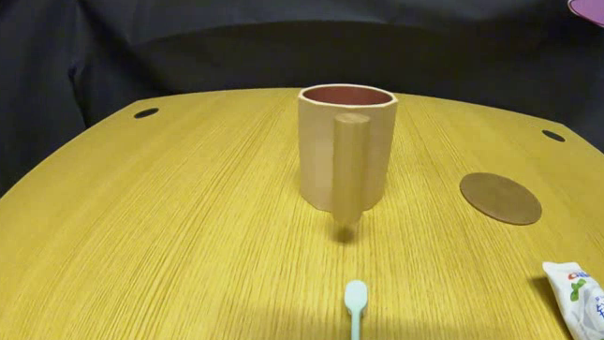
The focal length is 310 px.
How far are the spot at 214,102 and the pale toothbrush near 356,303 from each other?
~50.4 centimeters
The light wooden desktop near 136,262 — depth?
~19.6 centimeters
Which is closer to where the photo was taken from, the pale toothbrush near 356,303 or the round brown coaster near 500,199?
the pale toothbrush
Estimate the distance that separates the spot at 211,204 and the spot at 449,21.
~56.9 centimeters
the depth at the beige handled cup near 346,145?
~16.5 centimeters
